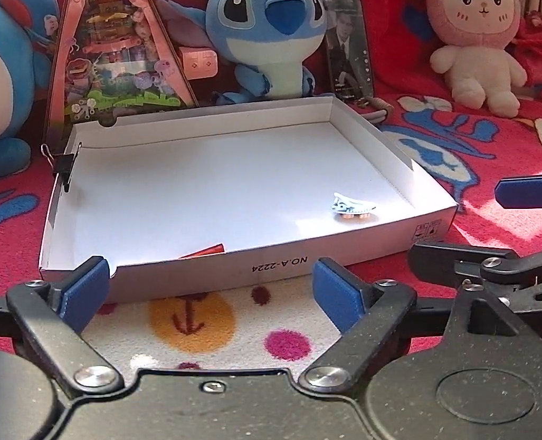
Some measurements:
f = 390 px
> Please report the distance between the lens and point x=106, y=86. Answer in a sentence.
The photo places point x=106, y=86 at a depth of 14.6 inches.
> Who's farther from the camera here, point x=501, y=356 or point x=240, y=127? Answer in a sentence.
Checking point x=501, y=356 against point x=240, y=127, the farther from the camera turns out to be point x=240, y=127.
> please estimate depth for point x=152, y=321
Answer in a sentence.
Measured from the camera, point x=152, y=321 is 8.9 inches away.
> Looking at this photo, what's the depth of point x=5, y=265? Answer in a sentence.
The distance from the camera to point x=5, y=265 is 9.5 inches.
